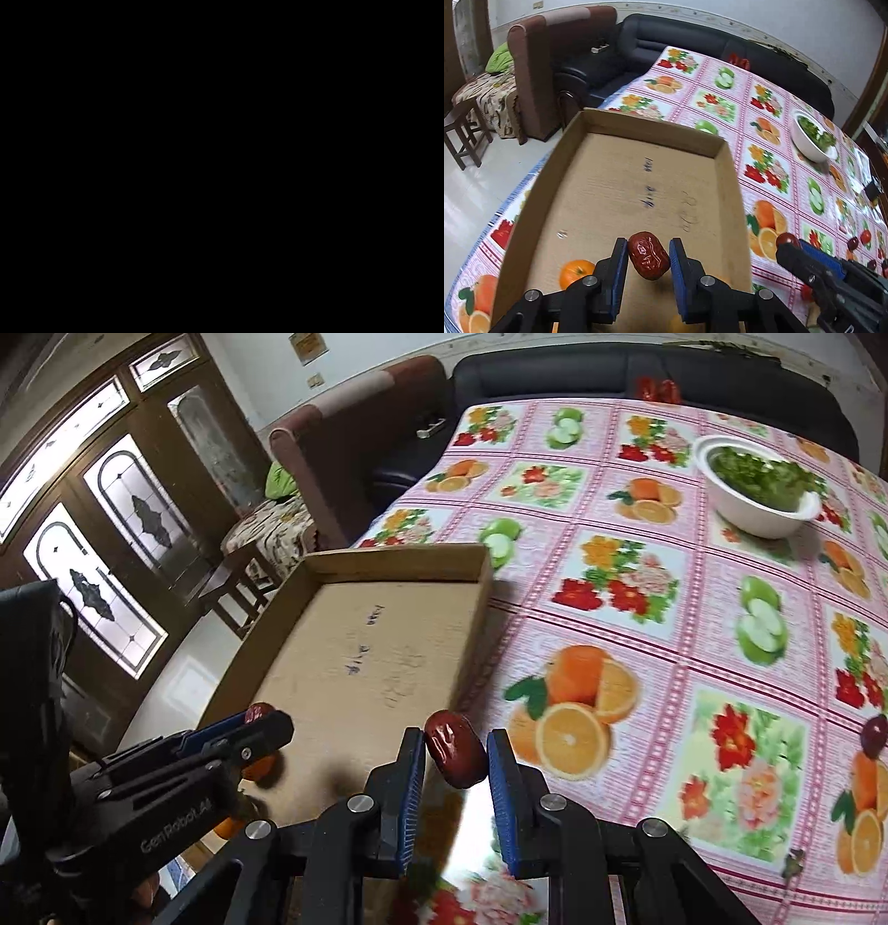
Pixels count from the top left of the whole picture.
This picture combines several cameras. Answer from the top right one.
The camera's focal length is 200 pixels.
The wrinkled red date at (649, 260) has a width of two centimetres.
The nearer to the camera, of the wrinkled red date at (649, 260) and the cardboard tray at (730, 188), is the wrinkled red date.
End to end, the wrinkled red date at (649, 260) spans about three centimetres.
